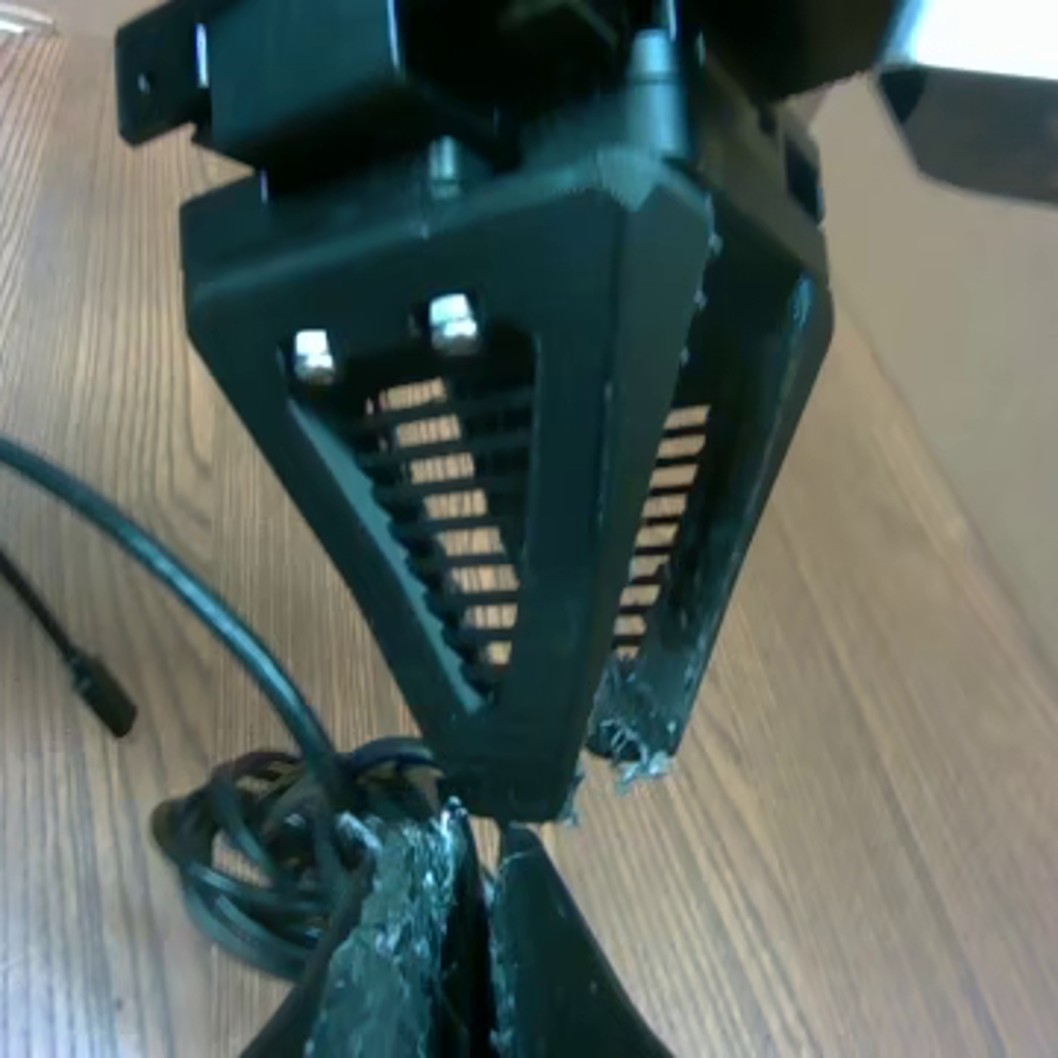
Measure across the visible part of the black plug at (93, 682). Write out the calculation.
Physical size ≈ 4.6 cm
Edges: (72, 656), (130, 726)
Apparent size = √((130 - 72)² + (726 - 656)²) = 91 px
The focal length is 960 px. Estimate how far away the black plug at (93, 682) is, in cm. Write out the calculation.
Depth = focal length · physical size / apparent size = 960 · 4.6 / 91 = 48.5 cm
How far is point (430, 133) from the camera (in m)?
0.103
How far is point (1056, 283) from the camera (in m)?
0.649
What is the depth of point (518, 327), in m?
0.104
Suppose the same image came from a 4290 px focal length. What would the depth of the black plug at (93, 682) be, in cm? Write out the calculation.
Depth = focal length · physical size / apparent size = 4290 · 4.6 / 91 = 216.9 cm
